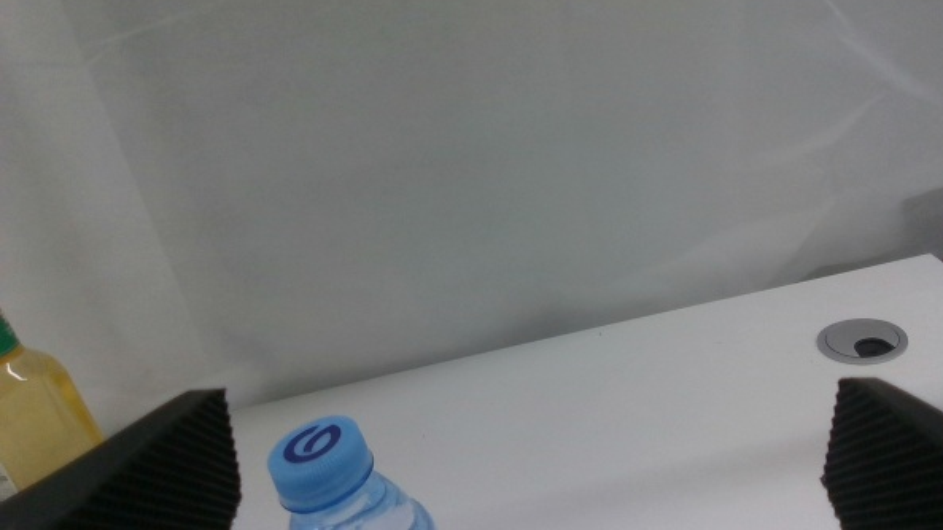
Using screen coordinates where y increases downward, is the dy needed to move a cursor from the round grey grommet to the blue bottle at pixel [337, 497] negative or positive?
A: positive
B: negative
A
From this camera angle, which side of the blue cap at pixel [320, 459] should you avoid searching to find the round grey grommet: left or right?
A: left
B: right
A
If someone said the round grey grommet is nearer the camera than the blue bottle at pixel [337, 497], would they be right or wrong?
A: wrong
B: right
A
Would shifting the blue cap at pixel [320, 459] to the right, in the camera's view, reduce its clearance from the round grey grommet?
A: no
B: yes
B
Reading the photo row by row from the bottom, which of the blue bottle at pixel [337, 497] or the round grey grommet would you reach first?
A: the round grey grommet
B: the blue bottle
B
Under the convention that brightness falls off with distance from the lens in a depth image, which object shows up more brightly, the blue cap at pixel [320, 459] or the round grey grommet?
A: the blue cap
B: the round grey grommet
A
